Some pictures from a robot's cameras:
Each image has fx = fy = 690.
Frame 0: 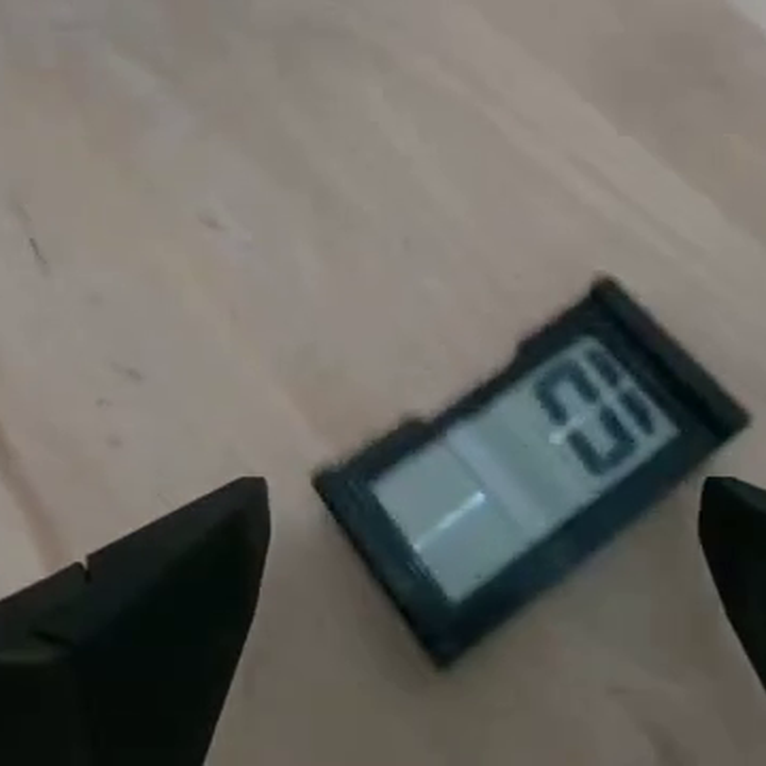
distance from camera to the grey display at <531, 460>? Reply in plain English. From the lens, the grey display at <531, 460> is about 11.2 cm away.
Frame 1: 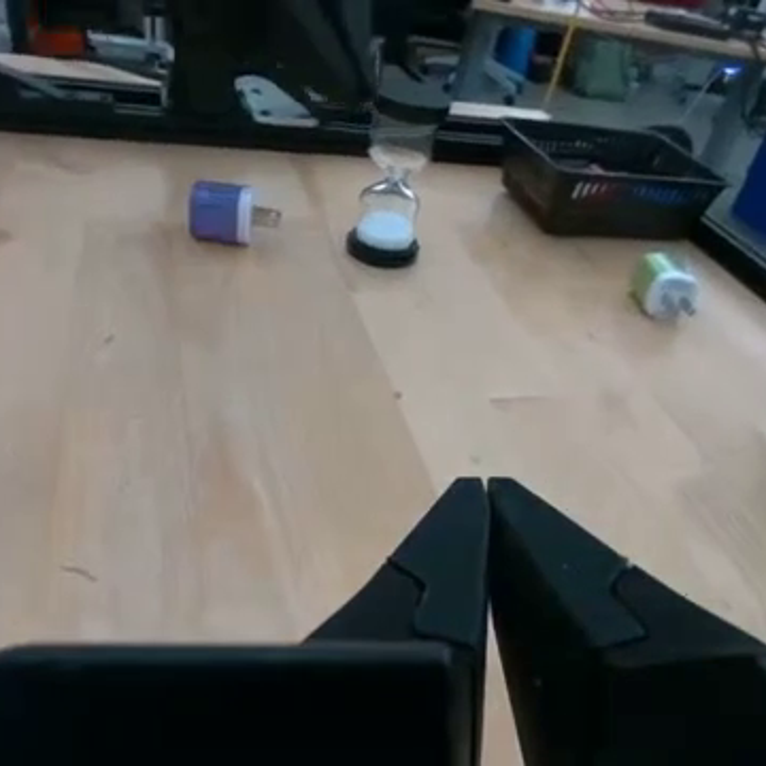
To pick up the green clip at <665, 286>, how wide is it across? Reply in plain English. For the green clip at <665, 286>, the width is 3.8 cm.
